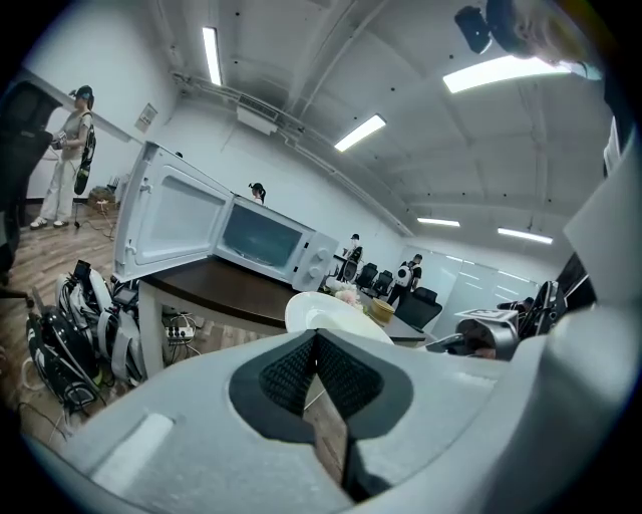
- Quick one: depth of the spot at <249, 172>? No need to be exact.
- Around 124in.
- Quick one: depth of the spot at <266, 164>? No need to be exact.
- Around 128in.
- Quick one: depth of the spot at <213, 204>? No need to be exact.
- Around 16in.
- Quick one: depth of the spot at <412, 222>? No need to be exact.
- Around 191in.
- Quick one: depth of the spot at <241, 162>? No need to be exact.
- Around 119in.
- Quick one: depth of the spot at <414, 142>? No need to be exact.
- Around 96in.
